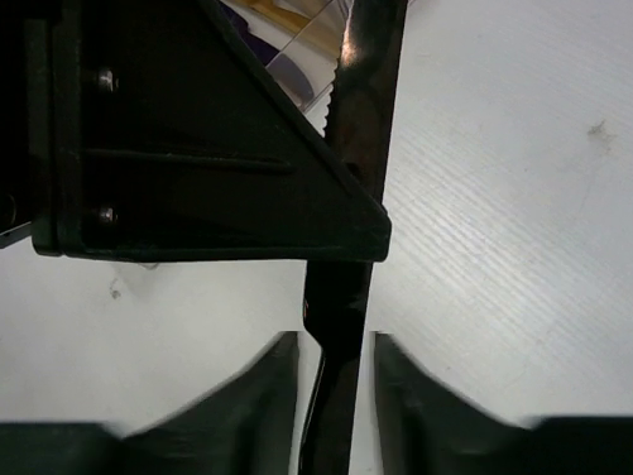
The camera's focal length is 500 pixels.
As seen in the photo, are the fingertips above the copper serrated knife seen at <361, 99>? no
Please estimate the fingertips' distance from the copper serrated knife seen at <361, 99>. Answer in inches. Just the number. 2.8
